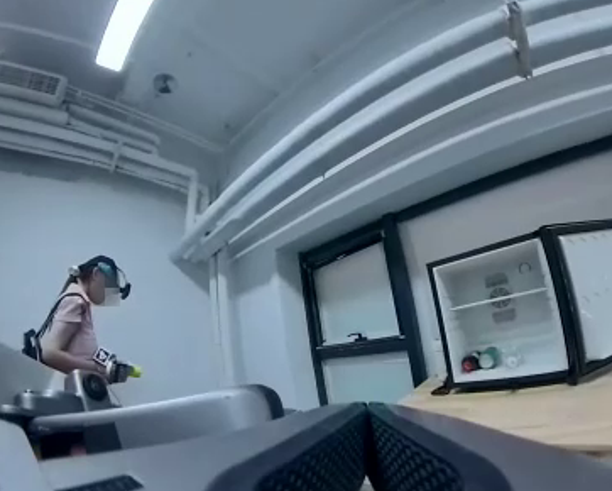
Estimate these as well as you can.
(1) Report the depth value at the spot at (335, 109). (Unit: m)
Solution: Roughly 1.12 m.
(2) depth from camera for the fridge @ (506, 308)
(Unit: m)
Solution: Roughly 0.74 m.
(3) Estimate the distance between the camera and the spot at (340, 351). (Unit: m)
Solution: Roughly 1.84 m.
(4) From the camera's point of view, is the spot at (257, 171) more than 2.4 m away? Return a boolean.
Solution: False
(5) What's the camera depth reading for the spot at (266, 261)? (Unit: m)
Solution: Roughly 2.24 m.
